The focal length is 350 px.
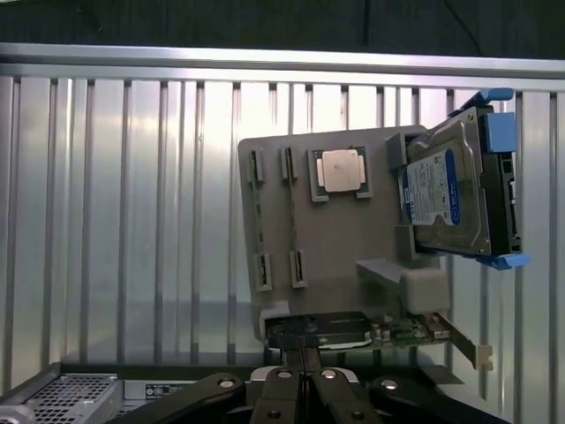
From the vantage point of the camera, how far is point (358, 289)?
1.223 feet

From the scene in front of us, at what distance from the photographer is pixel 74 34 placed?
122.1 centimetres

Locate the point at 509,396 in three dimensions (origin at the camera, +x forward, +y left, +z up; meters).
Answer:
(0.382, -0.253, -0.200)

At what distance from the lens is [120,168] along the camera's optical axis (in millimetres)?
372

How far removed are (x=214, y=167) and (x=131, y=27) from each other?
115.6 centimetres

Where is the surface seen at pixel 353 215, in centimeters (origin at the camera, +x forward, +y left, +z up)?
(37.4, -7.7, 0.0)

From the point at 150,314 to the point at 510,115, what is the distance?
36.6cm

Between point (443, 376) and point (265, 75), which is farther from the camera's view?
point (265, 75)

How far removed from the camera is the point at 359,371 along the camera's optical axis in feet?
1.20

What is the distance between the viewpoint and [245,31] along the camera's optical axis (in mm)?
1250

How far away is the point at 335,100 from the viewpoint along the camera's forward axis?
38.4 cm

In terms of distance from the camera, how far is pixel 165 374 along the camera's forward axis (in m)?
0.35

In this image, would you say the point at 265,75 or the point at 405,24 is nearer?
the point at 265,75

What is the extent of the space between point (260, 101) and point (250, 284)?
0.20m

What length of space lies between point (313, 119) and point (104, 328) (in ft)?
1.04

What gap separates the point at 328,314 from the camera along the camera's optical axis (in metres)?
0.34

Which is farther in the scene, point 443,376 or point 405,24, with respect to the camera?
point 405,24

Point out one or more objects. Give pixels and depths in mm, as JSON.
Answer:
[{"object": "ram sticks", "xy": [258, 222], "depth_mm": 364}]
